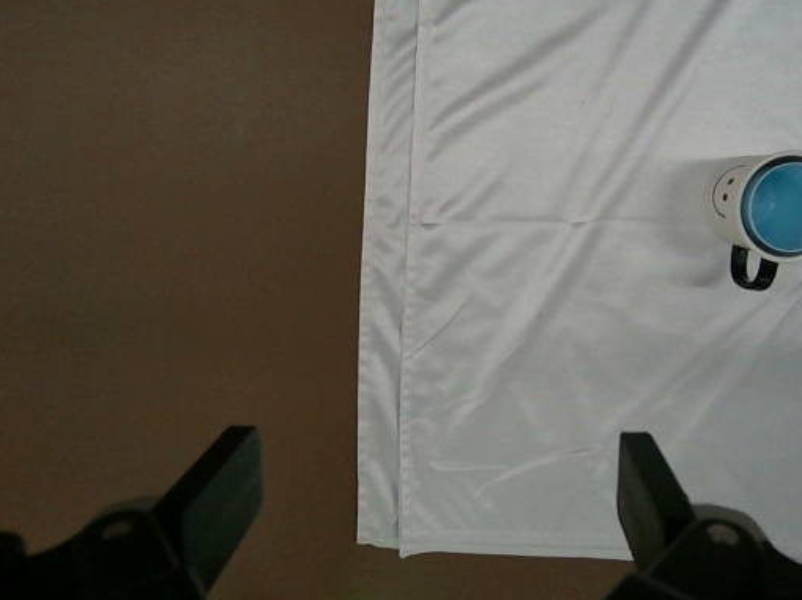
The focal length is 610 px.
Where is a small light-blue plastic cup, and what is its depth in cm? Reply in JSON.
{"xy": [791, 197], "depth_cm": 52.5}
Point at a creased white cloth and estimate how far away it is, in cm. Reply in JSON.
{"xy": [605, 21], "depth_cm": 57.6}
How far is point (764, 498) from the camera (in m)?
0.632
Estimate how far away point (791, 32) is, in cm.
58.2
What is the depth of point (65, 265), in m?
0.585
